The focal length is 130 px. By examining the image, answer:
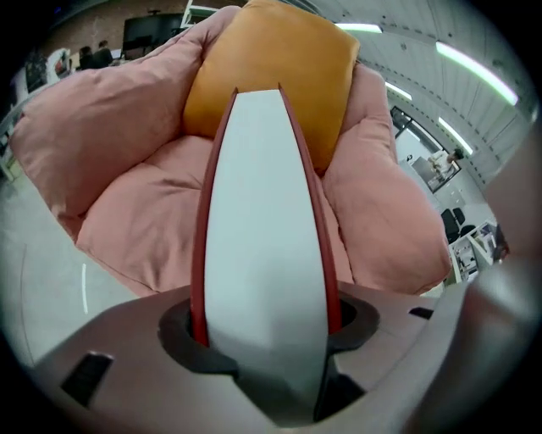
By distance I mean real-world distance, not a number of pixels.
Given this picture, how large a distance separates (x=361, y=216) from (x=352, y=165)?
0.387 ft

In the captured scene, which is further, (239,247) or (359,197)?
(359,197)

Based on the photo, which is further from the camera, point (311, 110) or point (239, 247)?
point (311, 110)

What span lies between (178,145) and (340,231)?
1.182 ft

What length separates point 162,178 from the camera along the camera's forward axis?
163 millimetres

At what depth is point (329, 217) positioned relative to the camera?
0.763ft

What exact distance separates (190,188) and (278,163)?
0.188m

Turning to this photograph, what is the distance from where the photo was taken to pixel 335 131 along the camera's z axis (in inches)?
9.93

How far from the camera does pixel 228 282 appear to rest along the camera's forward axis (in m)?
0.051

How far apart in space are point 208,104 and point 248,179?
0.253 m

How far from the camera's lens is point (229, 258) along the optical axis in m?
0.055

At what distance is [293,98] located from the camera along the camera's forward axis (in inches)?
7.80

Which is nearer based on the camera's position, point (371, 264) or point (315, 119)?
point (371, 264)

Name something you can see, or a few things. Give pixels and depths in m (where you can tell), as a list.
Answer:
- book (264,237): 0.057 m
- seat (143,228)

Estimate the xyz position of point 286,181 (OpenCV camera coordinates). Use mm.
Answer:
(8, -18, 65)

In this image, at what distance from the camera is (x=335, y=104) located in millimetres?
217

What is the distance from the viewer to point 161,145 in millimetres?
177

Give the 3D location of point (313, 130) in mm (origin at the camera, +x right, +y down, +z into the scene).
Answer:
(91, -187, 240)
